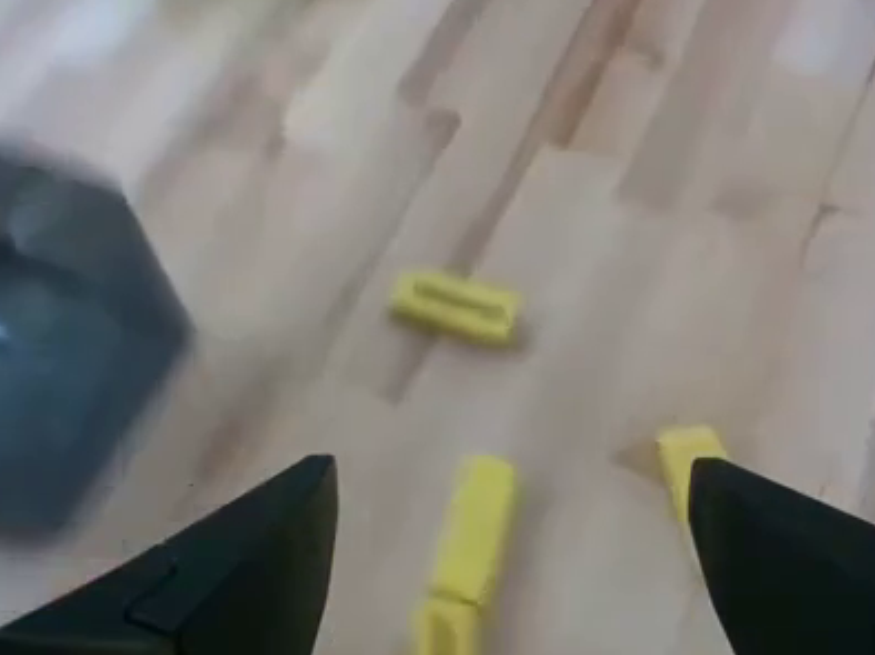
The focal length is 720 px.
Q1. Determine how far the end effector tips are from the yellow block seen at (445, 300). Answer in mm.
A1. 205 millimeters

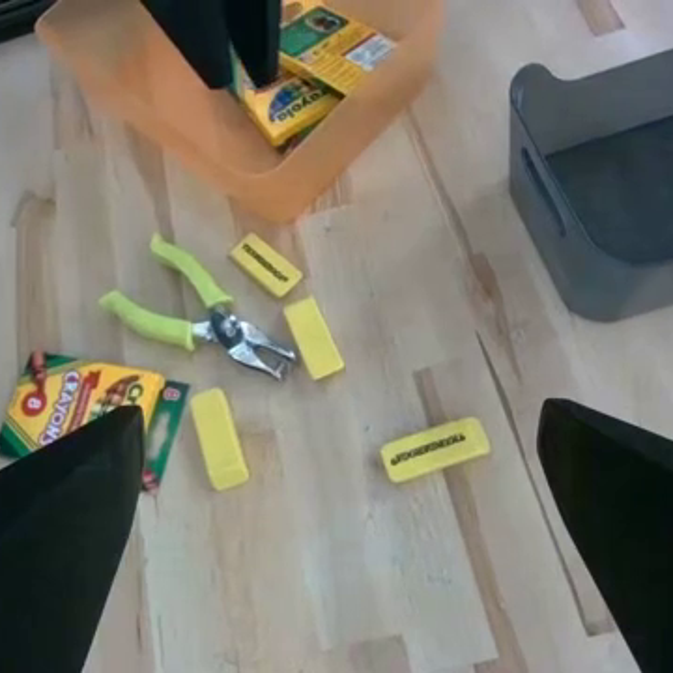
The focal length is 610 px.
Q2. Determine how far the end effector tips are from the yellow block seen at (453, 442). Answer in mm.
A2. 239 millimeters

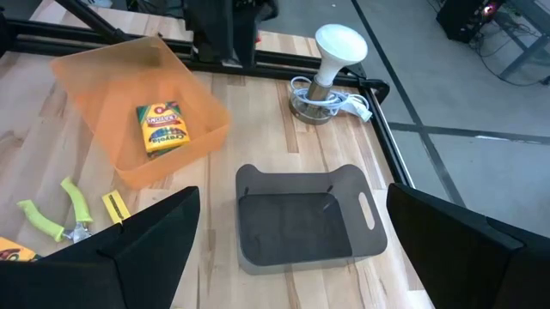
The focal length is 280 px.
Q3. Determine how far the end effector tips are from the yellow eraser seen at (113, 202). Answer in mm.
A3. 368 millimeters

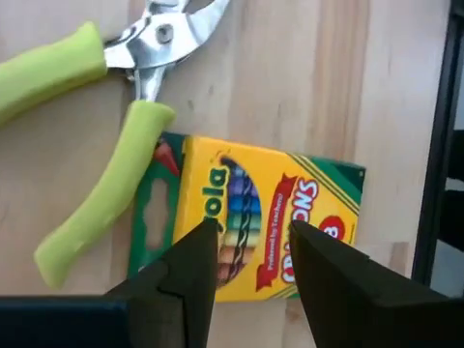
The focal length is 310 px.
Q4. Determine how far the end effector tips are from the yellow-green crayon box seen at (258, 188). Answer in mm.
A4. 24 millimeters

